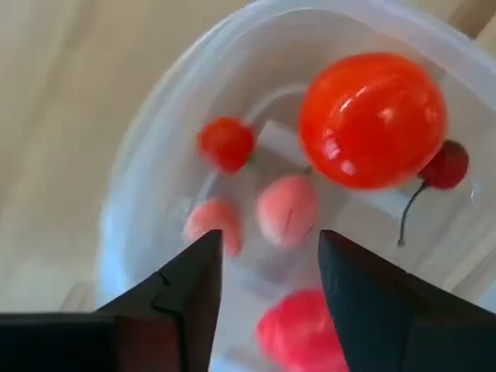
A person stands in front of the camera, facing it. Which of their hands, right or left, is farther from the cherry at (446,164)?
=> right
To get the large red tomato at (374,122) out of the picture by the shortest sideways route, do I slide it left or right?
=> right
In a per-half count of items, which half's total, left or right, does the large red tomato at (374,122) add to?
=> right
